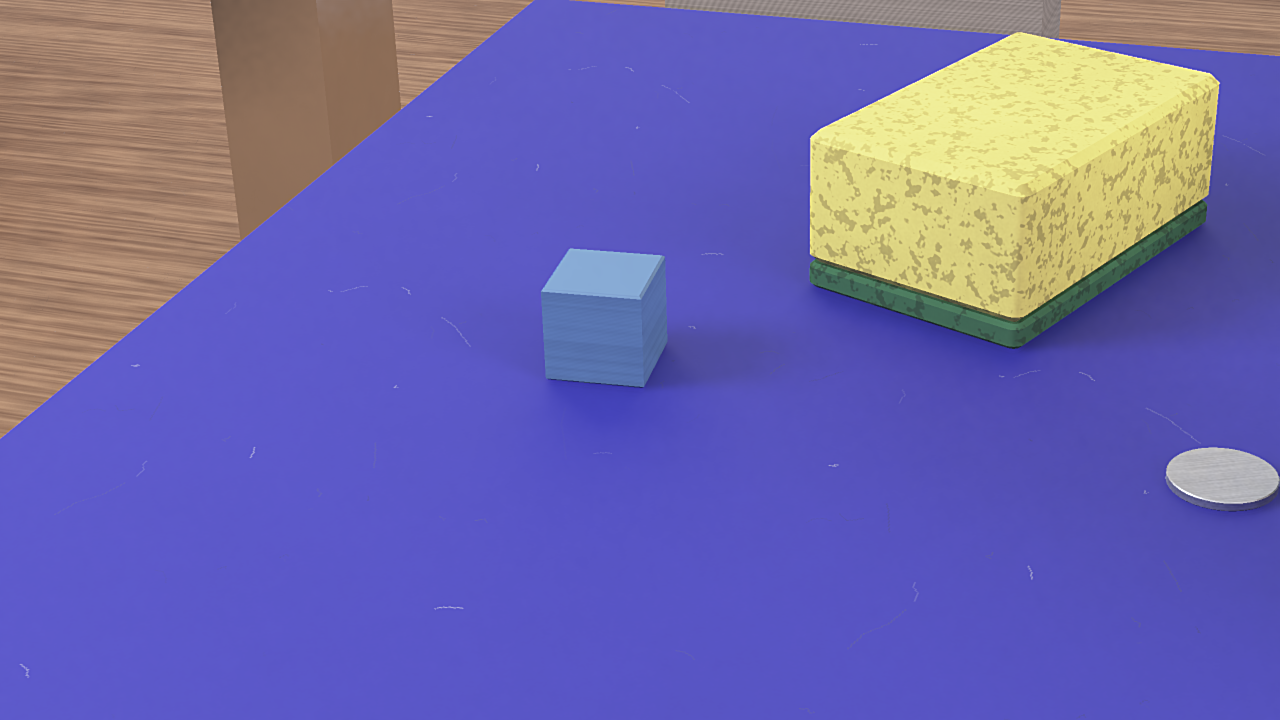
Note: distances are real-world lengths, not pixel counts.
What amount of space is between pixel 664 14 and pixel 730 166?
12.8 centimetres

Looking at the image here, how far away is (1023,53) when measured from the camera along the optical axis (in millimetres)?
519

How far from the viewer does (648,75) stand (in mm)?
625

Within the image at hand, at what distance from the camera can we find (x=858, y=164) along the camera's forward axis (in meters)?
0.47

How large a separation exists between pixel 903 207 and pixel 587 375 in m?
0.08

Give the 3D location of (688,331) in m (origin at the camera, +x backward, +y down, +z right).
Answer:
(-0.476, -0.006, 0.011)

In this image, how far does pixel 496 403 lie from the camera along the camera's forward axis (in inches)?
17.68

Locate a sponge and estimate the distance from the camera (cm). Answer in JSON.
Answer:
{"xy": [1011, 185], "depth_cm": 44.9}

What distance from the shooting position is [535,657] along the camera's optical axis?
1.205ft

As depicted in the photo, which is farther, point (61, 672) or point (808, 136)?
point (808, 136)

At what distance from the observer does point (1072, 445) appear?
1.399 ft

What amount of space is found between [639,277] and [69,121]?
6.843ft

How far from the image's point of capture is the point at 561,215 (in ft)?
1.76

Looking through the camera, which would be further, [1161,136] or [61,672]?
[1161,136]

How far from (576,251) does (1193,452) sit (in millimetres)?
136

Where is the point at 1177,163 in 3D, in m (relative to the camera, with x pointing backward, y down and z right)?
(-0.497, -0.045, 0.124)

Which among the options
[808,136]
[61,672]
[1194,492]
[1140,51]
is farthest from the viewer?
[1140,51]

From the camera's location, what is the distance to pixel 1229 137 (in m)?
0.57
